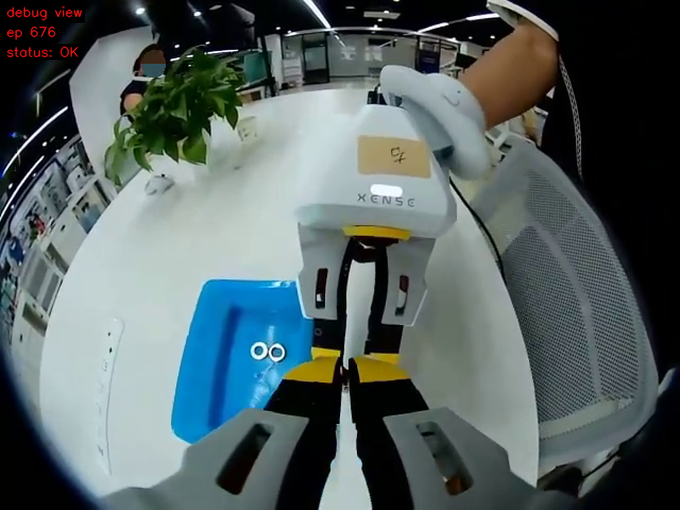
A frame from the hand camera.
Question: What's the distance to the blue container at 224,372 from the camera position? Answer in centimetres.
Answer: Roughly 18.9 cm from the viewpoint.

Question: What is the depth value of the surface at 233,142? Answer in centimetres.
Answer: Close to 61.9 cm.

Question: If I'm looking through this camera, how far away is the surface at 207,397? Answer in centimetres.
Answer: The surface at 207,397 sits about 16.2 cm away.

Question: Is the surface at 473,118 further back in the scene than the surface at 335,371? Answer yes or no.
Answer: No.

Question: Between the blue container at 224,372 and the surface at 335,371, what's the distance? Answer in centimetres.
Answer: ~16.9 cm

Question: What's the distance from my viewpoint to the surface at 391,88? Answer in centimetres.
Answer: 7.3 cm from the camera.

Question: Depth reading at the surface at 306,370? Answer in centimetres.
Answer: Estimated at 9.2 cm.

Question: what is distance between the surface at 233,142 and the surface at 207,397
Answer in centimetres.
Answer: Estimated: 73.3 cm.

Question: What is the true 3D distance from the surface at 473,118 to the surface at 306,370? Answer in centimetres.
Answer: Best guess: 12.7 cm.

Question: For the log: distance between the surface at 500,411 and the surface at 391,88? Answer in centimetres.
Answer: Roughly 28.1 cm.

